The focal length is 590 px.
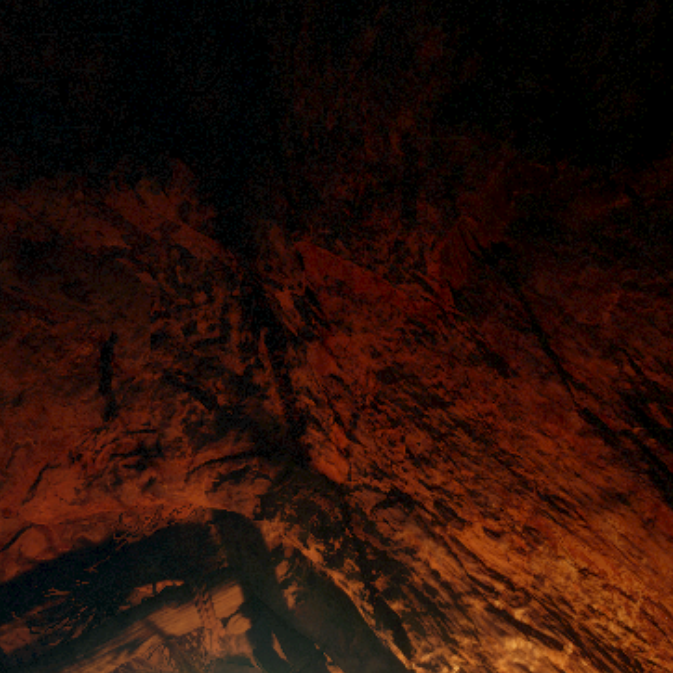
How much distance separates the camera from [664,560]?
1.31 m

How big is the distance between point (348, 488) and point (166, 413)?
1427 mm

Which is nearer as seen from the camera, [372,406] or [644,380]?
[644,380]

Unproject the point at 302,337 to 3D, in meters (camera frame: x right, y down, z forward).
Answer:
(-0.16, 0.02, 2.87)

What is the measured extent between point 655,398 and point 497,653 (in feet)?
6.96

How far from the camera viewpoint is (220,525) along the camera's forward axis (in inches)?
184

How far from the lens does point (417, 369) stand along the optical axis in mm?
2081

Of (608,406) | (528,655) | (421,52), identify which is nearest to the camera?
(608,406)

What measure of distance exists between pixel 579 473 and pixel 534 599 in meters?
1.05

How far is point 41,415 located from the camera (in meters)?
3.74

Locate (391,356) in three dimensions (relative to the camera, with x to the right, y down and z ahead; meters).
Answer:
(0.21, 0.08, 2.22)

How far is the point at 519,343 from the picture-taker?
1418 millimetres

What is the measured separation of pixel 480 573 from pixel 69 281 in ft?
9.06

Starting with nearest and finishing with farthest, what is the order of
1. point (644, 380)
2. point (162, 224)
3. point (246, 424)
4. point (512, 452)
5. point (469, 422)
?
point (644, 380) → point (512, 452) → point (469, 422) → point (162, 224) → point (246, 424)

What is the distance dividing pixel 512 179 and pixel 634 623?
1426mm

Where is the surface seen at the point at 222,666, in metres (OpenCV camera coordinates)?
(-1.22, 3.53, 6.04)

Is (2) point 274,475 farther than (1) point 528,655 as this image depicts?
Yes

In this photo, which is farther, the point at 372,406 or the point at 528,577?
the point at 372,406

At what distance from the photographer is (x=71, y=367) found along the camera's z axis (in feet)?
12.2

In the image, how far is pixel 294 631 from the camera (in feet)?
14.4

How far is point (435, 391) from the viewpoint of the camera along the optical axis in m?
2.03

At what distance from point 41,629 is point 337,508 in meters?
3.18

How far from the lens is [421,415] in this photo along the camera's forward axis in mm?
2208
